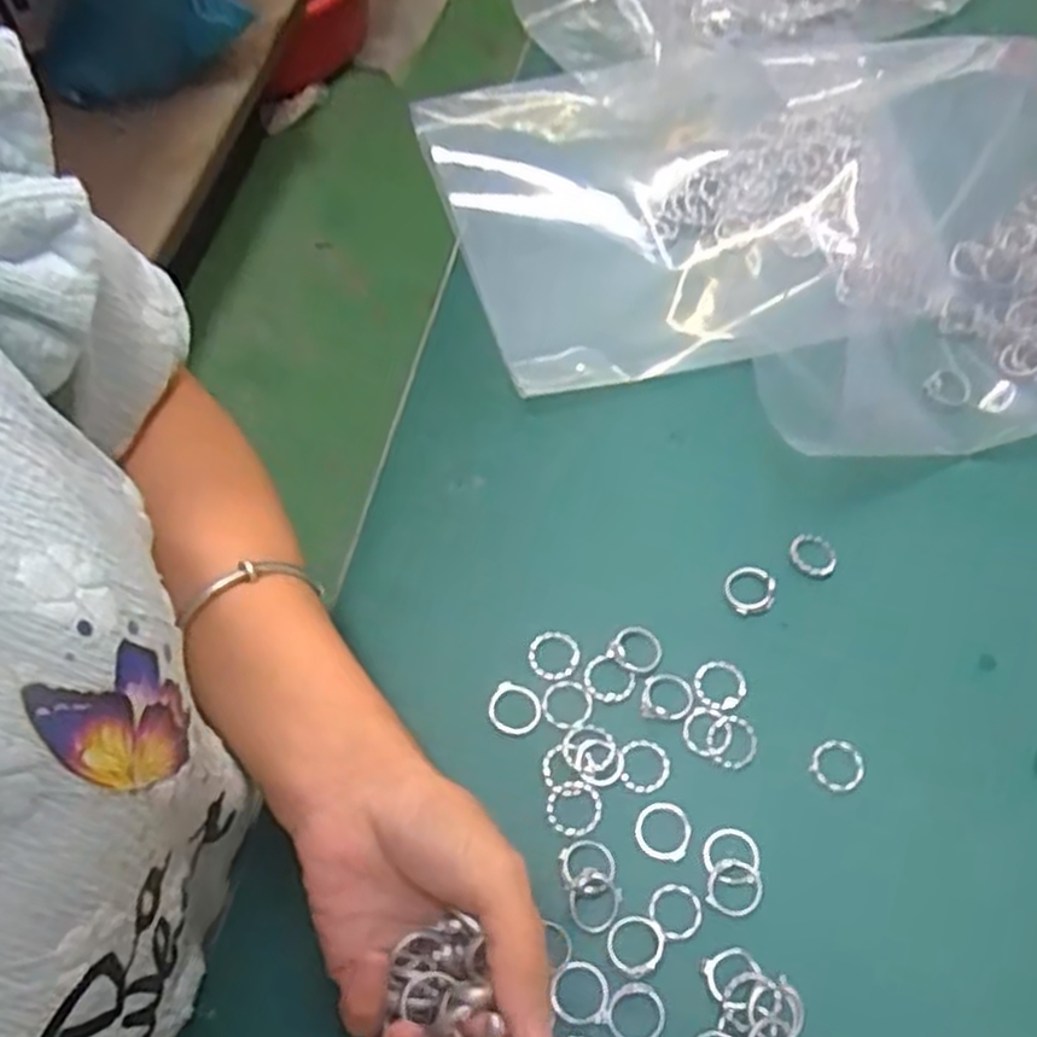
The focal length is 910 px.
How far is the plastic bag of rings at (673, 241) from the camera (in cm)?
48.8
